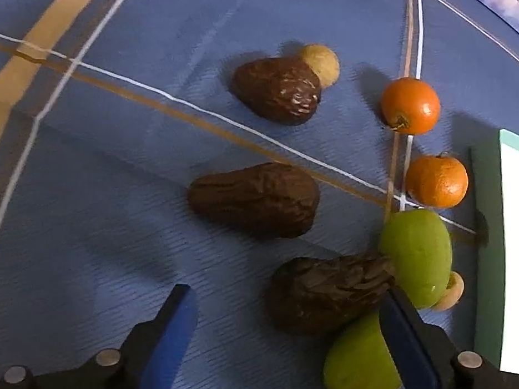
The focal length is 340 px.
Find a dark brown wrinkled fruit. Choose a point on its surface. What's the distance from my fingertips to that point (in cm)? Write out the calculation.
Where the fingertips would meet: pixel (284, 287), depth ≈ 13.1 cm
Dark brown wrinkled fruit: pixel (272, 198), depth ≈ 13.9 cm
Forward = object depth − fingertip depth = 13.9 − 13.1 = 0.8 cm
Right of the fingertips ≈ -0.5 cm
Down from the fingertips ≈ -3.5 cm
Straight-line distance = √(forward² + right² + down²) = √(0.8² + (-0.5)² + (-3.5)²) = 3.6 cm
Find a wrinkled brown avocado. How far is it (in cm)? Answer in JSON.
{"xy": [312, 296], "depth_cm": 12.8}
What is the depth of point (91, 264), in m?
0.130
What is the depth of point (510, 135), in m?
0.198
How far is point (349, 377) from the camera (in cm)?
12.6
